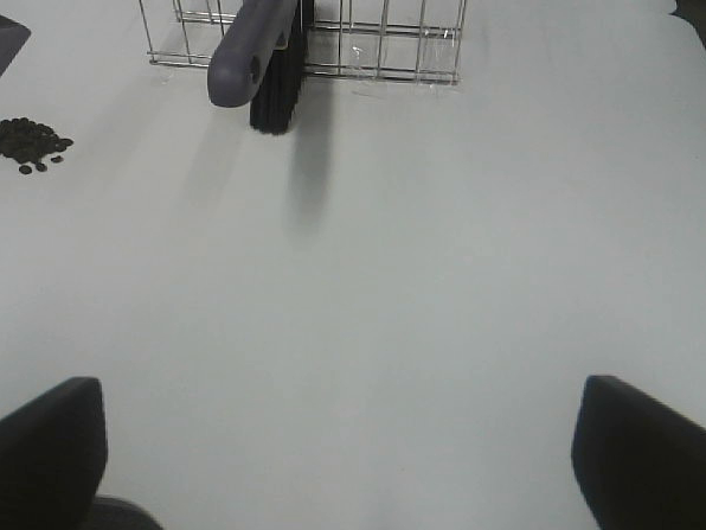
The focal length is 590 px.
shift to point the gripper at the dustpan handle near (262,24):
4 centimeters to the left, then 8 centimeters up
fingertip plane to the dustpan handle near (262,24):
31 centimeters
